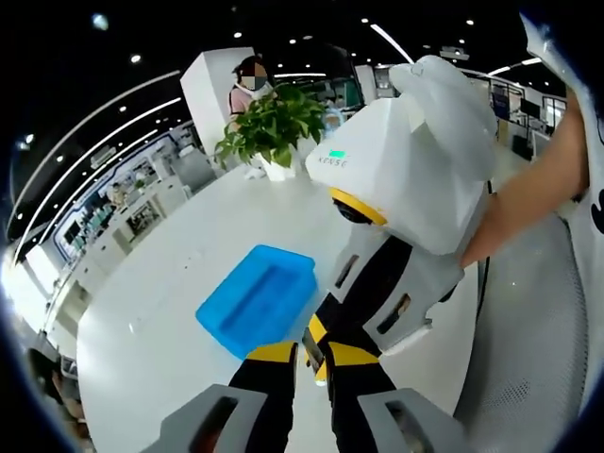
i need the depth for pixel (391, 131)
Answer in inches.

2.1 inches

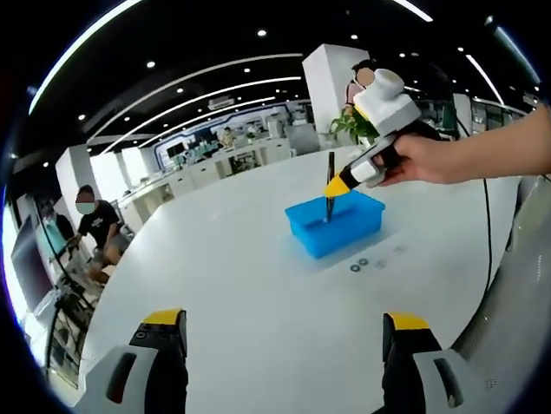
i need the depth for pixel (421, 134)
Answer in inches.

6.3 inches

